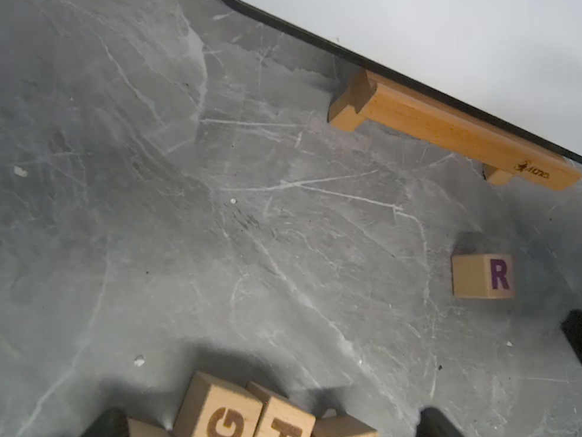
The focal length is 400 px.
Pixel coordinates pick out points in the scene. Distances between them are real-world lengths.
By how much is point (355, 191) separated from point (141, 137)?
0.143 metres

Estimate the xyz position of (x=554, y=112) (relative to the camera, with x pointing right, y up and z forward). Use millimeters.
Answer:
(175, 66, 267)

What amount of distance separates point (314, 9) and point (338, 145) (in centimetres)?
9.6

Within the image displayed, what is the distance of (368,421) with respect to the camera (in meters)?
0.260

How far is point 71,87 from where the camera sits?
0.647ft

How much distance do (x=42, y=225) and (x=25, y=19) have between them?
0.097m

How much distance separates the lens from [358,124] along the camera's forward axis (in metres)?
0.266

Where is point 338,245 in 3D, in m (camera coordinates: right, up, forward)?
(0.031, -0.016, 0.263)

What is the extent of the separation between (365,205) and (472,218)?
0.109 m

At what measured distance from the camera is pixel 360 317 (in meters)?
0.265

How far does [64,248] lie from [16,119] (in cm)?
6.2

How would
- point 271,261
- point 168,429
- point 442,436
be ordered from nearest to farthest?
point 442,436
point 168,429
point 271,261

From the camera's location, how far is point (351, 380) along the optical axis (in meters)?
0.257

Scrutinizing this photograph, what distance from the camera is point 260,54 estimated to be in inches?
9.83

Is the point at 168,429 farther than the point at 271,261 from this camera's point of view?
No

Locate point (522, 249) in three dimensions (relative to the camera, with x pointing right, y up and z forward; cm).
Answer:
(20.1, -2.4, 35.2)

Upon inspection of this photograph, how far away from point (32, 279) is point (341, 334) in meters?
0.175

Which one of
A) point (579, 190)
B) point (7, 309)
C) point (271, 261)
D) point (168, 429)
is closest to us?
point (7, 309)

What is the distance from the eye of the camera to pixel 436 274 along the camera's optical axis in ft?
0.989

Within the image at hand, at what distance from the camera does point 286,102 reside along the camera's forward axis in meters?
0.256

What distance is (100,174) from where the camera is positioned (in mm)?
200

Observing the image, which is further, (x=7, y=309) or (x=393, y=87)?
(x=393, y=87)

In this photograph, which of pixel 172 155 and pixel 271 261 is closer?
pixel 172 155
